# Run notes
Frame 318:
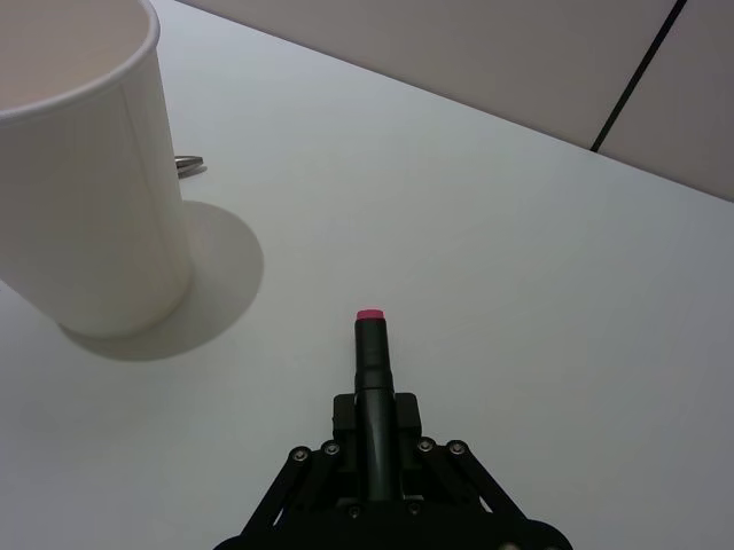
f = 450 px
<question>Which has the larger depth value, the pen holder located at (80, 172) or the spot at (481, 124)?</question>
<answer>The spot at (481, 124).</answer>
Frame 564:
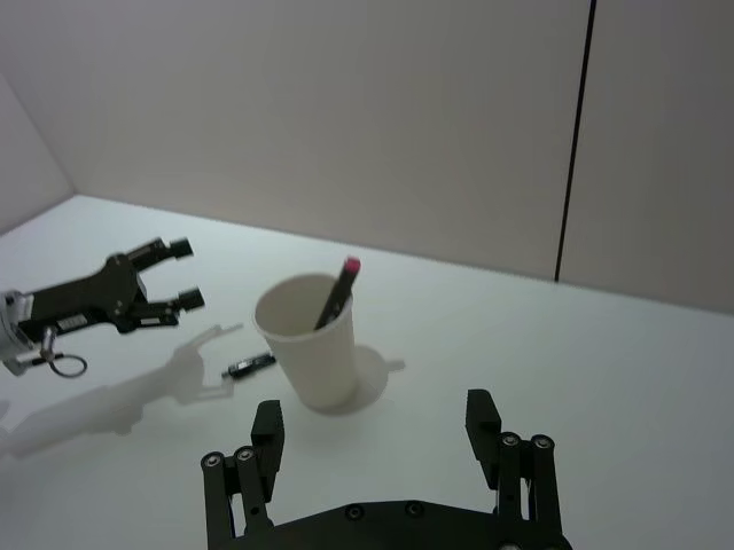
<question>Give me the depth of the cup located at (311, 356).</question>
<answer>About 37.6 cm.</answer>
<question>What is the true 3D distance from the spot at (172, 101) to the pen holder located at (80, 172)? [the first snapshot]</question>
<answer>About 18.0 cm.</answer>
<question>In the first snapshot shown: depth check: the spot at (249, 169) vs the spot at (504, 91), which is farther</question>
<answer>The spot at (504, 91).</answer>
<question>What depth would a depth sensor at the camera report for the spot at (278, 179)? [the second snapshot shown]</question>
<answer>About 65.3 cm.</answer>
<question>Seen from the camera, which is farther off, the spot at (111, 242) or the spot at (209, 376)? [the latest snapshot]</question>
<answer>The spot at (111, 242).</answer>
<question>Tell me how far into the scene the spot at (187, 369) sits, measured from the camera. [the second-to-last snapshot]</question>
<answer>About 17.7 cm.</answer>
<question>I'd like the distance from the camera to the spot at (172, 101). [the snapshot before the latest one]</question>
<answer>About 28.0 cm.</answer>
